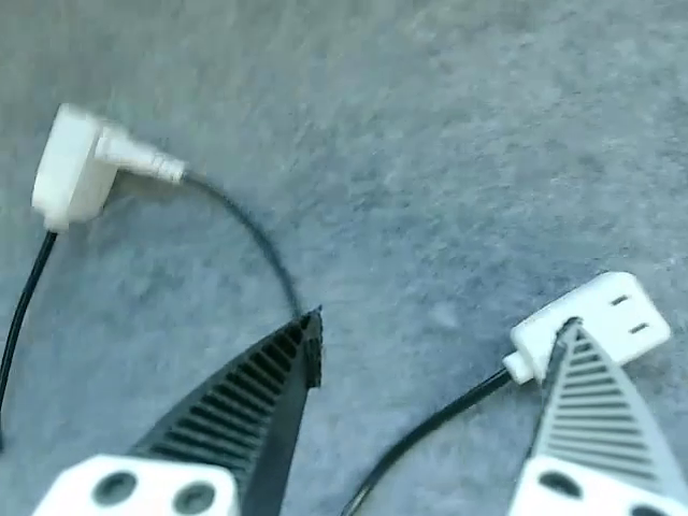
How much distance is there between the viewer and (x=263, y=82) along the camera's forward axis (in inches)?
9.78

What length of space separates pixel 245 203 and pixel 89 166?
0.072m

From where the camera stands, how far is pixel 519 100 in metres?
0.216

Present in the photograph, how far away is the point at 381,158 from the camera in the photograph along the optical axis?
0.227 meters

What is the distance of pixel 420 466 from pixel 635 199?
141 mm

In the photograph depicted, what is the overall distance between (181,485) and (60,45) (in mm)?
299

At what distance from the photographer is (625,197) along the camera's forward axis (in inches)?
7.86

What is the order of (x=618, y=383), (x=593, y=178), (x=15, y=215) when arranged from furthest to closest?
(x=15, y=215) → (x=593, y=178) → (x=618, y=383)

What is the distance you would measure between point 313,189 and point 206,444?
6.38 inches

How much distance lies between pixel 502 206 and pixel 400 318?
66 millimetres

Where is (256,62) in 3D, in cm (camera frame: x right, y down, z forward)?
(-4.4, -10.2, 25.1)

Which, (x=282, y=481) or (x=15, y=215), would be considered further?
(x=15, y=215)

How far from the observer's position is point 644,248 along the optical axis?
0.195 metres

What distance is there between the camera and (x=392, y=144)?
0.227 meters

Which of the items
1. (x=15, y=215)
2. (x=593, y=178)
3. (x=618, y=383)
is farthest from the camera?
(x=15, y=215)

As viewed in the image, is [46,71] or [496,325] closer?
[496,325]

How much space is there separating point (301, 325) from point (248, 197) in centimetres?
12.9

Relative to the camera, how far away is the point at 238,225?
0.785 feet

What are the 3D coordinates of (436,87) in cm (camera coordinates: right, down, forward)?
(4.4, -8.0, 22.6)

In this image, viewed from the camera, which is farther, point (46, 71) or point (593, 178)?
point (46, 71)

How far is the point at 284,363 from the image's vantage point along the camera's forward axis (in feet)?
0.365

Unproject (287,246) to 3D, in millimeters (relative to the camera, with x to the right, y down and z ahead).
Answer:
(-26, -6, 232)

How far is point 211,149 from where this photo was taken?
0.819 feet
